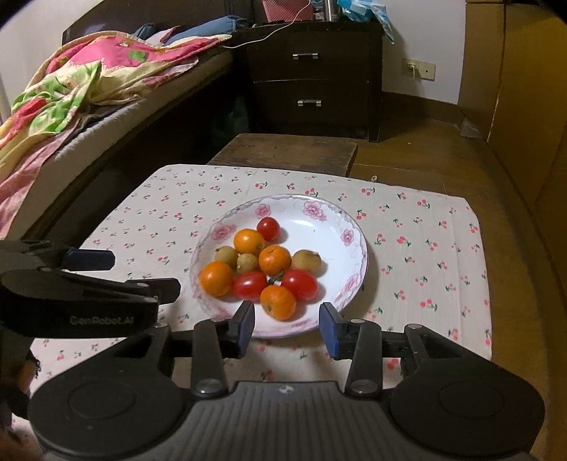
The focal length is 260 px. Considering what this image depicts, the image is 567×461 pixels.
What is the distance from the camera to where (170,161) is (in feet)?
2.123

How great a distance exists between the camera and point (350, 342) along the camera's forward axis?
0.097 m

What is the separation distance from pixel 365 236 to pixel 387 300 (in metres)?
0.090

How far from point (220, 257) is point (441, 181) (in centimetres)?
85.3

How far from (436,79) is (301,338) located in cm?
140.6

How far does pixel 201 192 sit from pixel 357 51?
777mm

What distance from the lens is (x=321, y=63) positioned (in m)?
0.789

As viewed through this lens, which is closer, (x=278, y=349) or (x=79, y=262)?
(x=79, y=262)

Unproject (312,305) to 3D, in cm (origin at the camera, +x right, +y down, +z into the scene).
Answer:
(2.6, 5.7, 25.1)

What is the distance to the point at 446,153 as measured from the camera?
920 millimetres

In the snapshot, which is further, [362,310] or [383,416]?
[362,310]

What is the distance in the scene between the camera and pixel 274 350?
23.3 centimetres

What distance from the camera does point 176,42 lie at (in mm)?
757

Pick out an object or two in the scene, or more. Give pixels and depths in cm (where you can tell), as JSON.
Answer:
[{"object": "dark wooden bench", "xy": [287, 150], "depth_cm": 49.5}, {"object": "bright quilt", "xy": [81, 85]}, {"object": "white flowered plate", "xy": [319, 220], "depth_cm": 31.4}, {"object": "dark drawer chest", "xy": [312, 78], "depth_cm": 84.3}]

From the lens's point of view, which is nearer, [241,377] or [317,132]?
[241,377]

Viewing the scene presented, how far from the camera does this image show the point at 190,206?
397 millimetres

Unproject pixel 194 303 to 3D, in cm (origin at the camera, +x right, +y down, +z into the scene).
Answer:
(-10.0, 6.3, 27.8)

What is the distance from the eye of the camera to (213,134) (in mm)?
836
